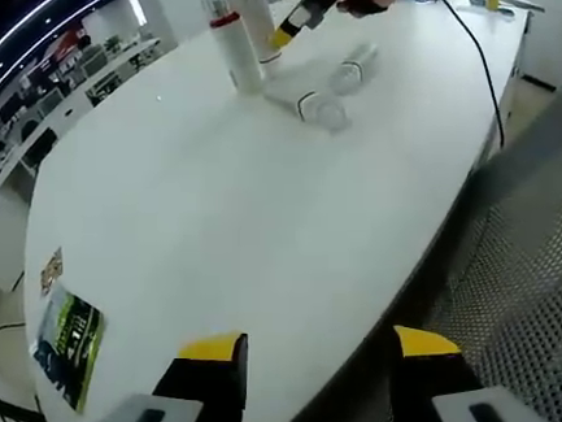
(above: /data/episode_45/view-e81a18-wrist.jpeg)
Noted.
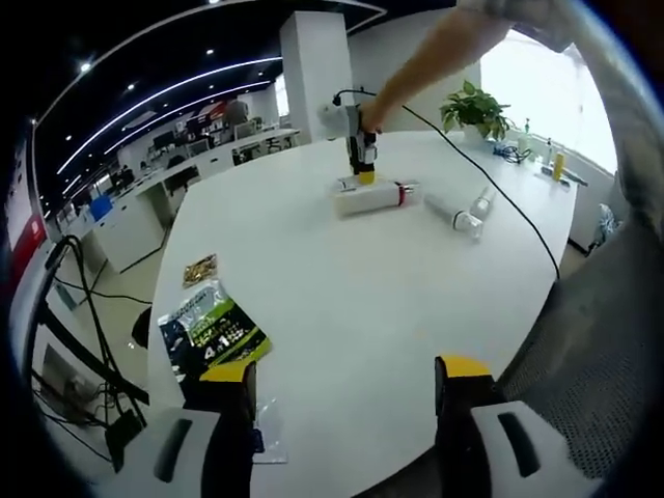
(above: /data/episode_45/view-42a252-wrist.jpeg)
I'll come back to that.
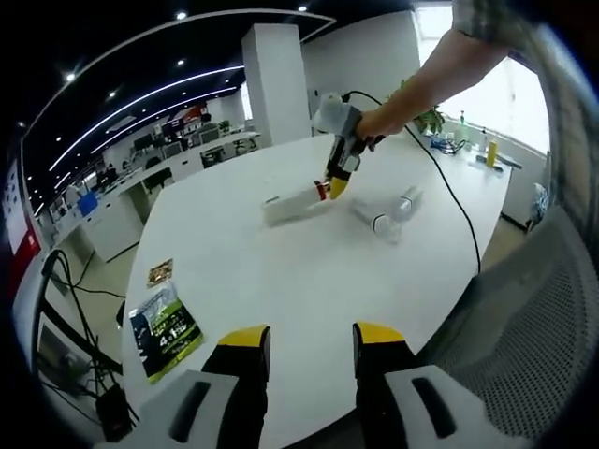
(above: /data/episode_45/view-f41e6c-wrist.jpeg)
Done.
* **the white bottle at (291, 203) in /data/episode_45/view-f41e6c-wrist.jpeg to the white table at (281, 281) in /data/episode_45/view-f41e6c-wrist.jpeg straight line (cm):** 17
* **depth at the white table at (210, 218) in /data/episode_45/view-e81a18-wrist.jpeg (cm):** 25
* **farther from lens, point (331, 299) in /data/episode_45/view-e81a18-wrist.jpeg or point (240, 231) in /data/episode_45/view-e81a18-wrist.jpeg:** point (240, 231) in /data/episode_45/view-e81a18-wrist.jpeg
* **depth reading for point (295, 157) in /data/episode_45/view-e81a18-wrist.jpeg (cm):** 26
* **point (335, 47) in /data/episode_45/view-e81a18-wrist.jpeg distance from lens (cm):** 43
